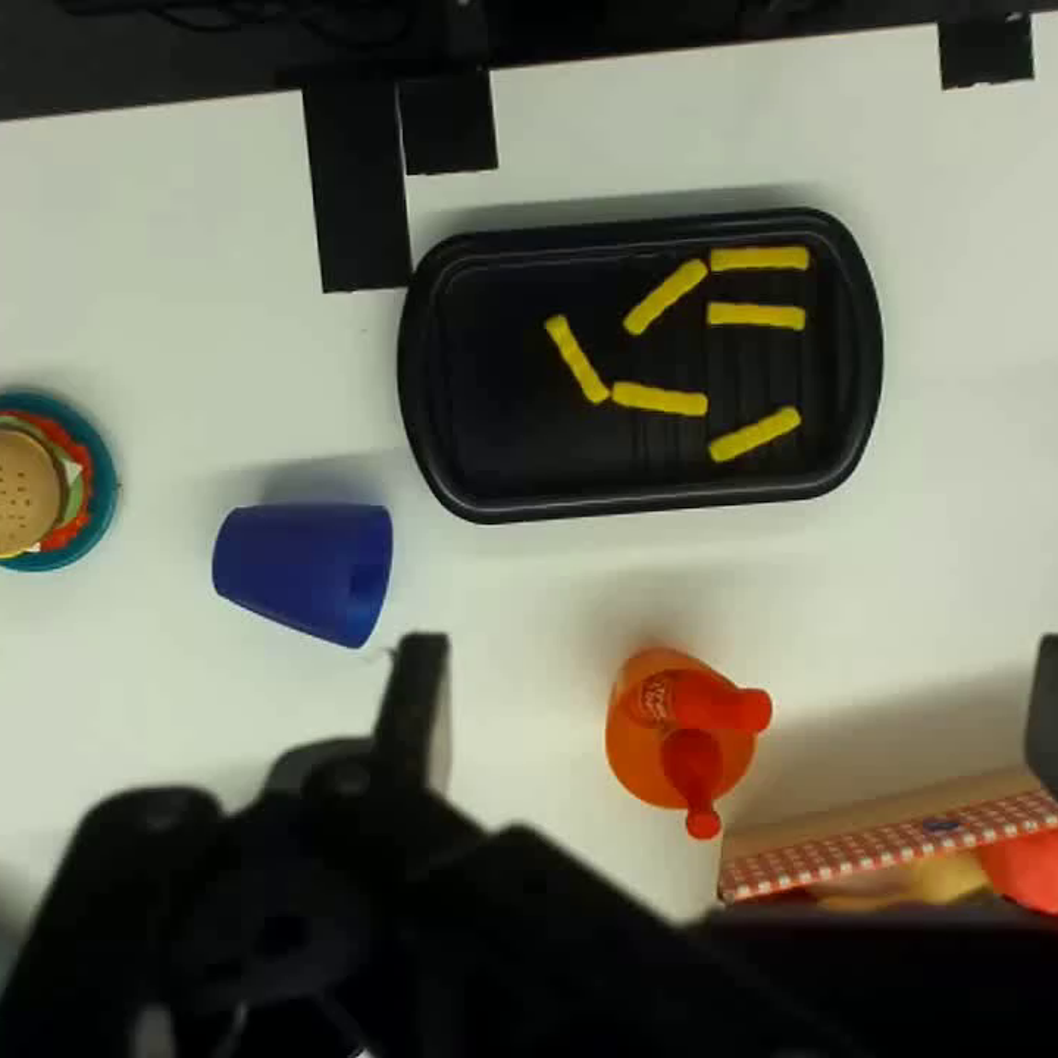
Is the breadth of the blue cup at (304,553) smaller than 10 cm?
Yes
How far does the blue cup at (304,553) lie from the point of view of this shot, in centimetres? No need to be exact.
55 cm
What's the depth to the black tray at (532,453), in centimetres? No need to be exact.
60 cm
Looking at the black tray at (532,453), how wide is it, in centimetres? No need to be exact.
15 cm
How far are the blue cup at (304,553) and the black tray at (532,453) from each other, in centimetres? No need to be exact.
14 cm
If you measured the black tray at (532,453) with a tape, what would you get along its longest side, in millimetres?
258 mm
